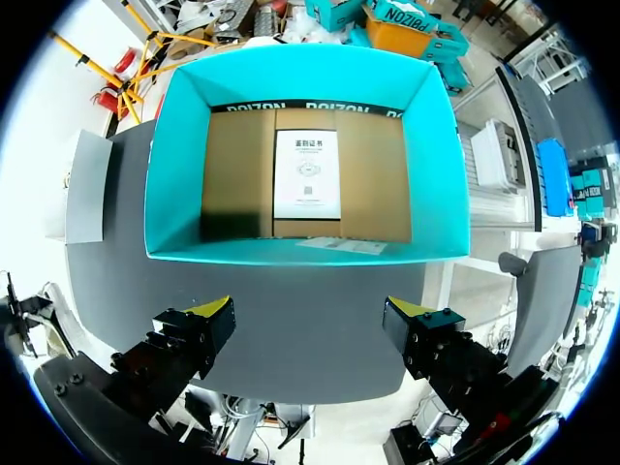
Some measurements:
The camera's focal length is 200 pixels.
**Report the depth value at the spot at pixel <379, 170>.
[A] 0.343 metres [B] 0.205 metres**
A

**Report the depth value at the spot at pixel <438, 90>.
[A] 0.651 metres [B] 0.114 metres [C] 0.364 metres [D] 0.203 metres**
D

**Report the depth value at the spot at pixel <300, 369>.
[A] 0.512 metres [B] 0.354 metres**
B

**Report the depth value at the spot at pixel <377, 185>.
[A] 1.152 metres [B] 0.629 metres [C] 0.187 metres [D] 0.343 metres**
D

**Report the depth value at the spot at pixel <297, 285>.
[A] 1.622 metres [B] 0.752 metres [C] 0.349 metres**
C

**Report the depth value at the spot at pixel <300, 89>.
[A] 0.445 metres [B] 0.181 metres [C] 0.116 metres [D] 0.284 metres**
D

